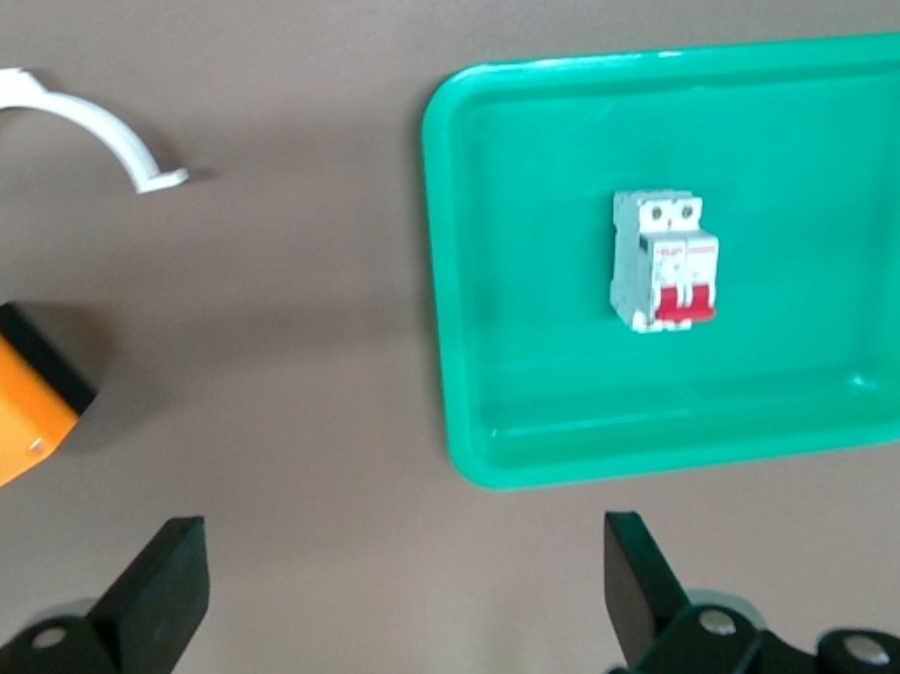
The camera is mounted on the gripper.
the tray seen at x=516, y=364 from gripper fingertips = 10.9 inches
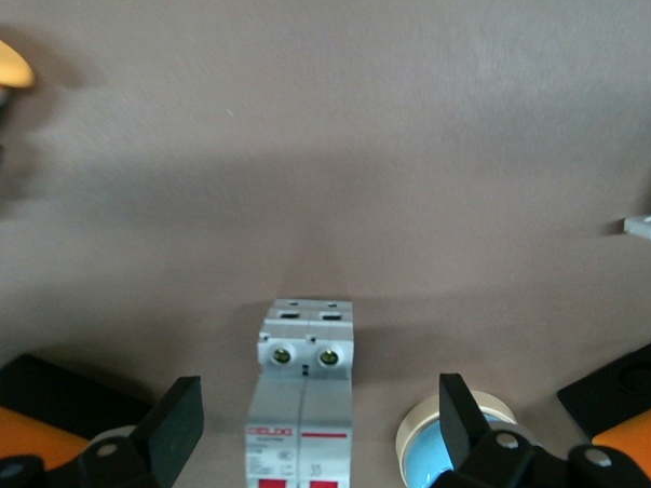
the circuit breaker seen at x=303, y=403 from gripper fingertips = 0.8 inches
